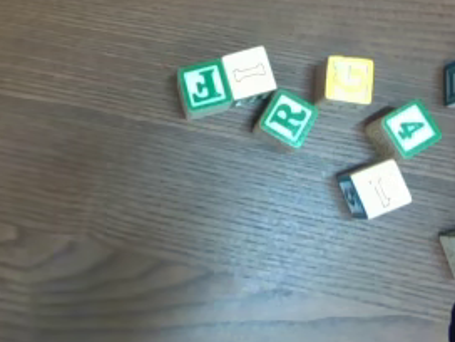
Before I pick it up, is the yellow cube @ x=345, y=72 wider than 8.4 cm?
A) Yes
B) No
B
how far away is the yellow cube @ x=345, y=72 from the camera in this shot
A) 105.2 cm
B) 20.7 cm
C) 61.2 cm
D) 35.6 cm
D
